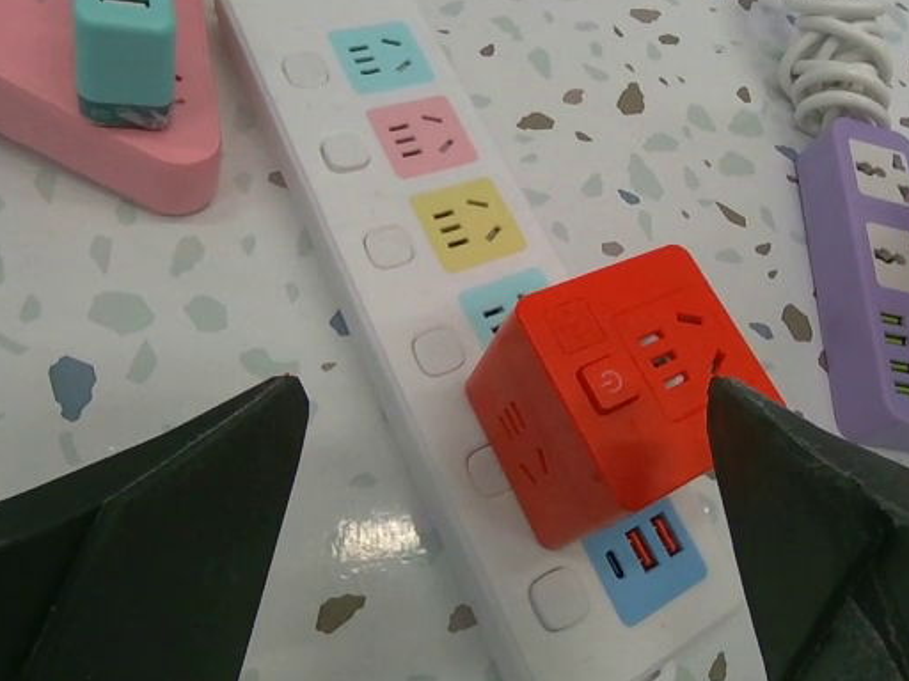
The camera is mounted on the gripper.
Input: In image coordinates where y increases downward, which object has the smaller y value: the purple power strip at <904, 389> or the long white power strip at <421, 224>?
Output: the long white power strip
Input: If a bug swapped left and right in a detector, which object would it wrongly call the left one, the purple power strip at <904, 389> or the long white power strip at <421, 224>?
Output: the purple power strip
Input: Panning a tight window horizontally from the red cube adapter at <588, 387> toward the long white power strip at <421, 224>: is that a pan to the right or left?
Output: left
Input: Should the operator aim the camera further left or right to frame the purple power strip at <904, 389> in the middle?
Output: right
Input: A horizontal line sweeps up the photo from the bottom edge. Which of the long white power strip at <421, 224> or the red cube adapter does it touch first?
Output: the red cube adapter
